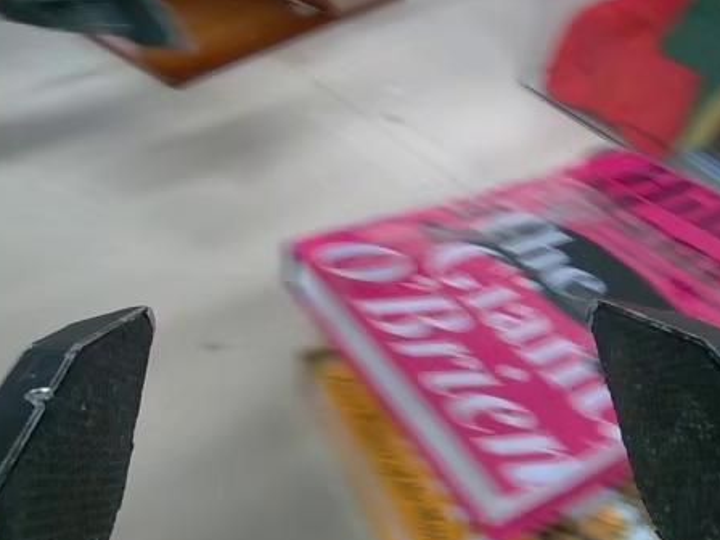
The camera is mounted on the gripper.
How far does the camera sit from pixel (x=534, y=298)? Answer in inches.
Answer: I'd say 10.8in.
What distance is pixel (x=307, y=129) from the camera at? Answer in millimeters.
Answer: Around 448mm.
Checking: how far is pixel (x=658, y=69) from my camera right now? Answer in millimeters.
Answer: Approximately 430mm.
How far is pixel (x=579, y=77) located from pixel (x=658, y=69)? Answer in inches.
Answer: My estimate is 2.2in.
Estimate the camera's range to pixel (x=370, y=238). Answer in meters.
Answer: 0.301m.
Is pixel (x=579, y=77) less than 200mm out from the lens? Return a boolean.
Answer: false
